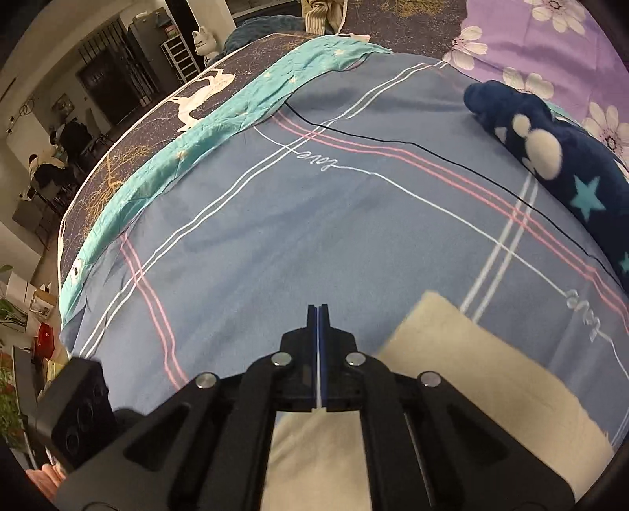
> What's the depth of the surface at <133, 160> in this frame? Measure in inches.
15.0 in.
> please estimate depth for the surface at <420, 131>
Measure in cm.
27.8 cm.
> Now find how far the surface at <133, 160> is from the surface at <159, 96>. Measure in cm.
433.0 cm.
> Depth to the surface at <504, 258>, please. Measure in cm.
16.0 cm.
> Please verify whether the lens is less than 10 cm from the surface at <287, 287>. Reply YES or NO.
NO.
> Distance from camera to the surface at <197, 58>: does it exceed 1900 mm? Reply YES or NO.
YES.
